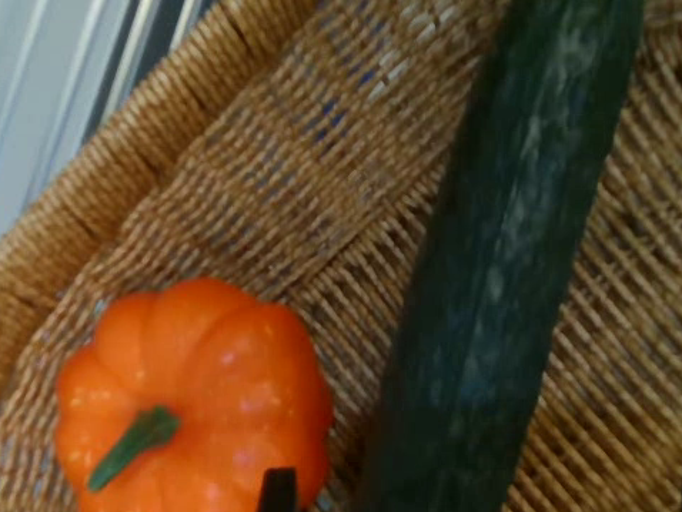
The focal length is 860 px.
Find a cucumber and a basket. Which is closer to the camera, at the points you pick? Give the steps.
Cucumber: pixel (534, 136), depth ≈ 21.2 cm
Basket: pixel (271, 164), depth ≈ 25.6 cm
Depths: 21.2 < 25.6
Closer: cucumber
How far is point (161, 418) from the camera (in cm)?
22.5
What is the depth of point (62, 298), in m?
0.250
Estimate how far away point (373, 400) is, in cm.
25.9
